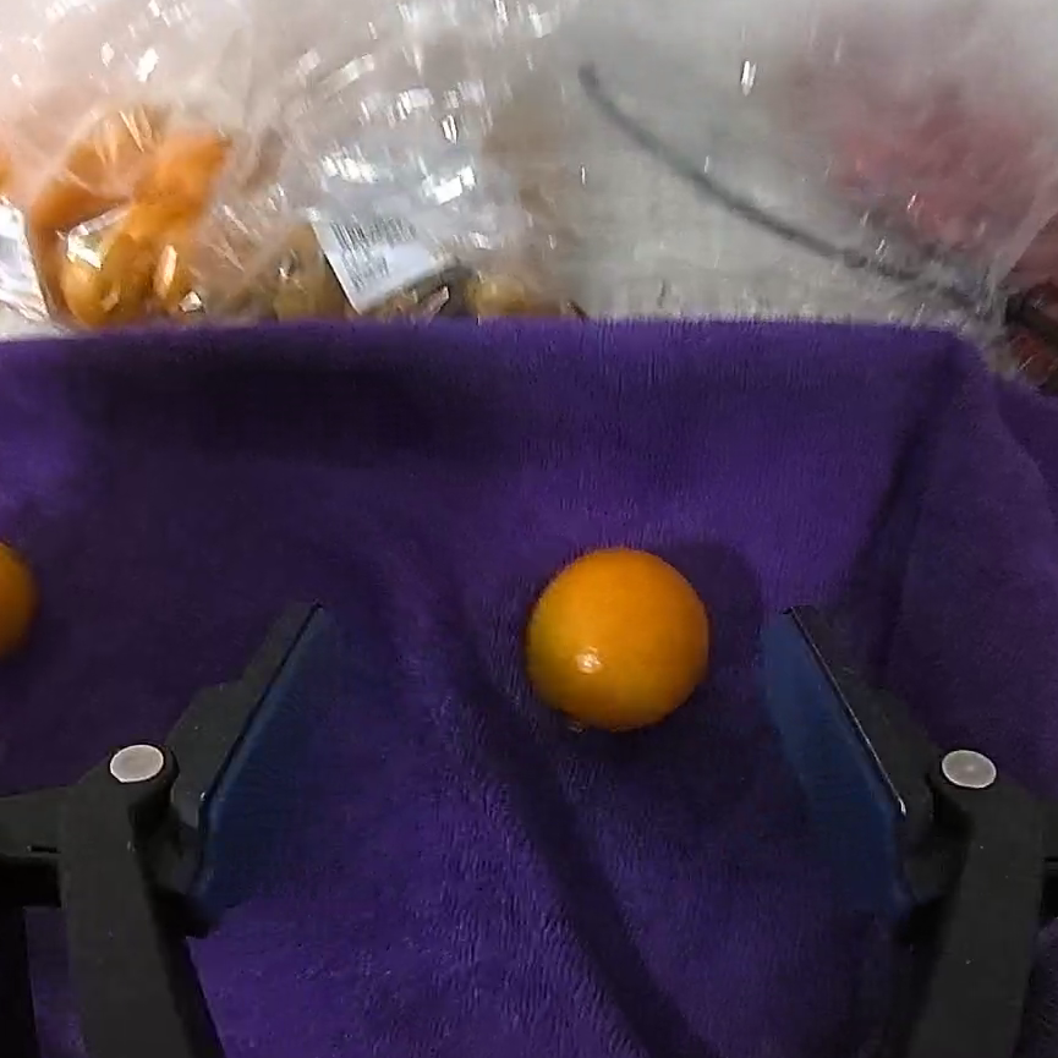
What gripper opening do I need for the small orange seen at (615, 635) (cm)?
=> 3.4
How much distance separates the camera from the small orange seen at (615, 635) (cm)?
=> 12.9
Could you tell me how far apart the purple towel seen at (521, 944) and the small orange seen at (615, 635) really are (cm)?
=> 6.6
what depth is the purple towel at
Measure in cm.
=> 12.0
